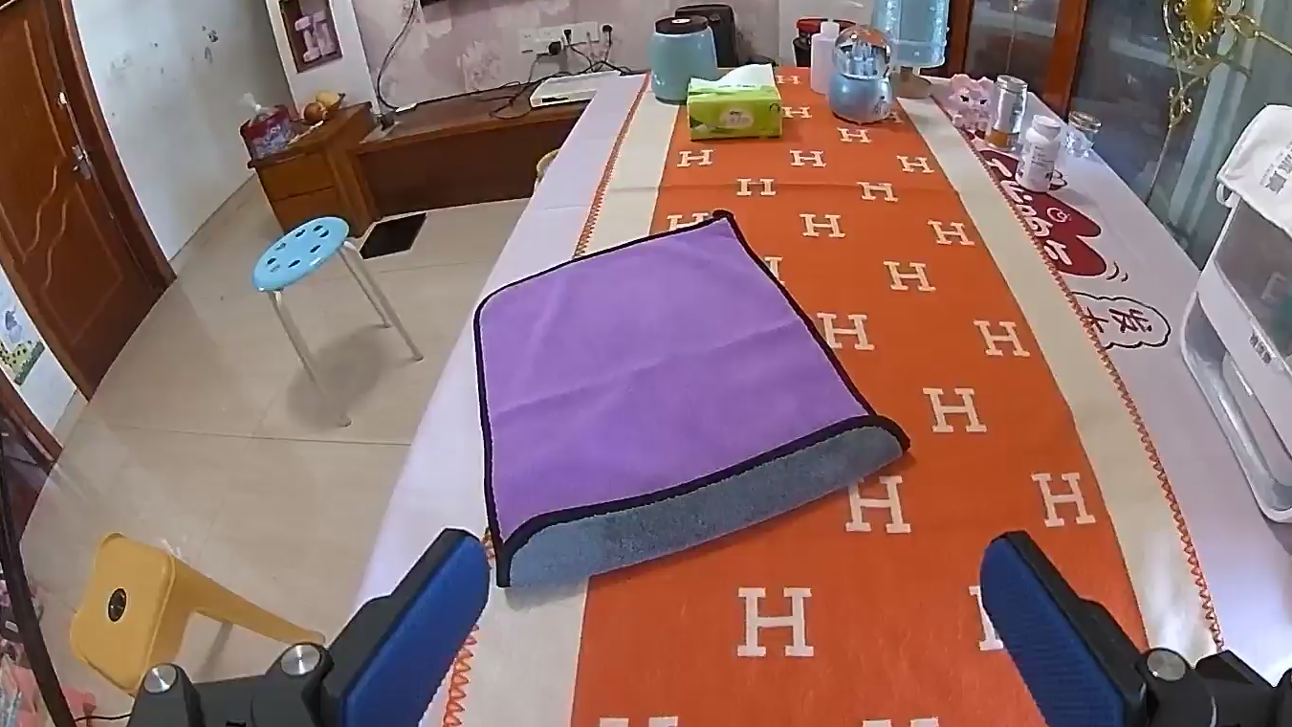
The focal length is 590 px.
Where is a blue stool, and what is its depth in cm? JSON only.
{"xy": [319, 240], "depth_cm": 124.8}
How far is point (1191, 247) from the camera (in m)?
0.733
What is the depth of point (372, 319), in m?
1.759
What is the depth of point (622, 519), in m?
0.370
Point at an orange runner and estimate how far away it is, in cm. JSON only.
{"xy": [862, 711], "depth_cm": 29.2}
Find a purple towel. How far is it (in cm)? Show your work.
Pixel: (665, 405)
Opposite edges: (485, 451), (823, 340)
Span in pixels = √((823 − 485)² + (451 − 340)²) = 356 px
Actual span ≈ 29.3 cm
Depth = focal length × actual span / span in pixels = 590 × 29.3 / 356 = 48.6 cm
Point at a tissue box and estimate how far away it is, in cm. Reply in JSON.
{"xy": [733, 106], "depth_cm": 77.1}
